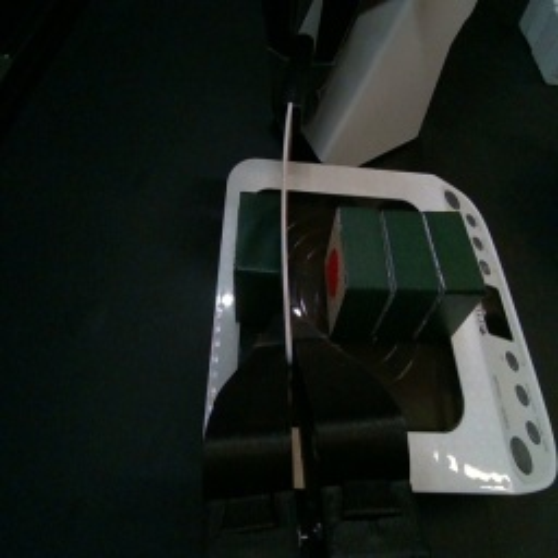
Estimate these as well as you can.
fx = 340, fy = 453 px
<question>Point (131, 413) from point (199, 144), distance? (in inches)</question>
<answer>~6.3 in</answer>
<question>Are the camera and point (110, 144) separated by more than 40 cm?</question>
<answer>no</answer>
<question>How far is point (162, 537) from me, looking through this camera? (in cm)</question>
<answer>~15.9 cm</answer>
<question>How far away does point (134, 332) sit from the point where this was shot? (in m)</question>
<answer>~0.200 m</answer>
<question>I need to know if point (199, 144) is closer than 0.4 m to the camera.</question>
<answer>yes</answer>
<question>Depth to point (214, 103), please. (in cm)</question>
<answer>~29.0 cm</answer>
